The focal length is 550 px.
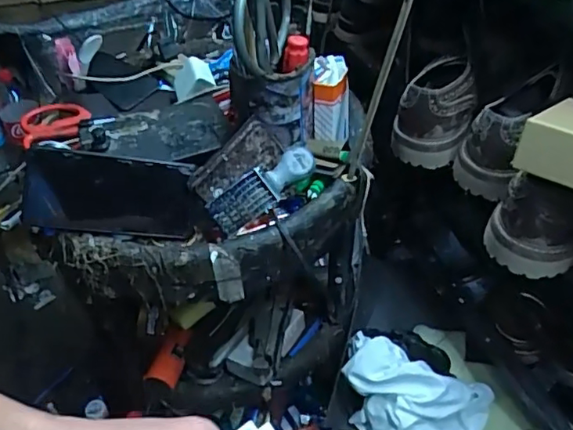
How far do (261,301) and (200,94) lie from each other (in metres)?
0.29

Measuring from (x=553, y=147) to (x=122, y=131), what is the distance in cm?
41.8

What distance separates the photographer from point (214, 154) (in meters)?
0.55

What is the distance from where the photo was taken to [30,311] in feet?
3.85

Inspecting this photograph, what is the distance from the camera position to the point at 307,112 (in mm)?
575

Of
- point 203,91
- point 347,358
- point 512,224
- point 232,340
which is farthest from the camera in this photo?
point 347,358

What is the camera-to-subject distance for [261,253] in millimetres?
532

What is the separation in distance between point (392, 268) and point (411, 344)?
0.14m

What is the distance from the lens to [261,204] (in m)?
0.53

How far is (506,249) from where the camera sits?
54.4 centimetres

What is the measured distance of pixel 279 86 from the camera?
0.54 metres

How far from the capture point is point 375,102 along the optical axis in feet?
1.72

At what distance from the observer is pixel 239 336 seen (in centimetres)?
74.2

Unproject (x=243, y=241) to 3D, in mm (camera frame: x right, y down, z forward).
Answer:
(-42, 25, 532)

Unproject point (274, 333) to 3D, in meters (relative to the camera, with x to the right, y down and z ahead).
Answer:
(-0.016, 0.151, 0.715)

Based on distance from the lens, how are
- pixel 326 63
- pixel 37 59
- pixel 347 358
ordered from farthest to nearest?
pixel 37 59 → pixel 347 358 → pixel 326 63

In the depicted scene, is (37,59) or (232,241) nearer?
(232,241)

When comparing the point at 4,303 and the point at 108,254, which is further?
the point at 4,303

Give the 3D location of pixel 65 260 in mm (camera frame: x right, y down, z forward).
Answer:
(-219, 45, 537)

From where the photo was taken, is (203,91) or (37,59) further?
(37,59)

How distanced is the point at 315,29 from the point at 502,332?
1.835 feet

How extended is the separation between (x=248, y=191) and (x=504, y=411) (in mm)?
497

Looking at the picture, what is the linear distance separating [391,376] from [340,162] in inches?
13.38
